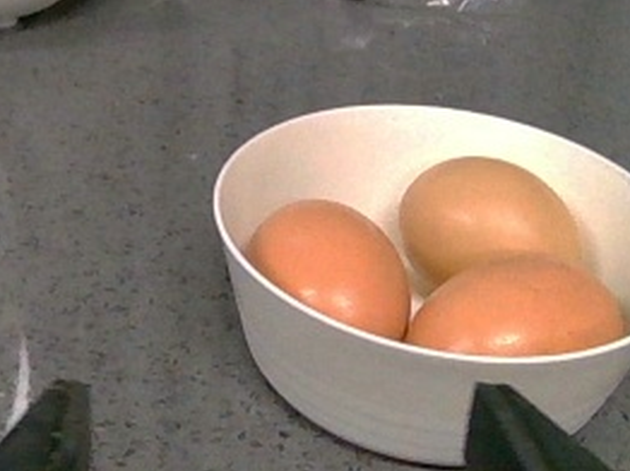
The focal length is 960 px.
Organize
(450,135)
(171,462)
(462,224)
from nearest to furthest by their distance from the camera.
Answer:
(171,462) < (462,224) < (450,135)

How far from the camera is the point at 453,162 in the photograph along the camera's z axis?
0.933 feet

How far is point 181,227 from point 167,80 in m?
0.12

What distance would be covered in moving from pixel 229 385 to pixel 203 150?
0.439 feet

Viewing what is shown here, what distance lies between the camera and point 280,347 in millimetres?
227

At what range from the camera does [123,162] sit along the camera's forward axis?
1.152 feet

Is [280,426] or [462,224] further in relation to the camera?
[462,224]

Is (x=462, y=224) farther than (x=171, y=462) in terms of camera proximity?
Yes

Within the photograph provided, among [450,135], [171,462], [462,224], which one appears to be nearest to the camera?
[171,462]

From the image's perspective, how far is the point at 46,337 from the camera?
0.26 meters

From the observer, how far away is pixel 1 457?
0.08 meters

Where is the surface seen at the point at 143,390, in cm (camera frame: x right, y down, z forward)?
(-4.5, 4.1, 25.0)

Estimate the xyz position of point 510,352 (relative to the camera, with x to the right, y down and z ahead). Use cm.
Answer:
(4.2, 2.6, 22.0)

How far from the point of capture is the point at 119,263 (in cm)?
29.7

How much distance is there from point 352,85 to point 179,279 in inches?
6.61

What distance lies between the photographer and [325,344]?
0.21m

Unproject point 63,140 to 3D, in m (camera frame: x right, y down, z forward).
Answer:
(-0.098, -0.037, 0.362)

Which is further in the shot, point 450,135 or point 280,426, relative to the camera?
point 450,135

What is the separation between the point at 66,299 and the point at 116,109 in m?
0.13

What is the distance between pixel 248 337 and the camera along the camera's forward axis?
245 mm

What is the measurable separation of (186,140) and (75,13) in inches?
5.93

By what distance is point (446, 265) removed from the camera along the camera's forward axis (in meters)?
0.27

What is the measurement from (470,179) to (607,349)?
80 millimetres
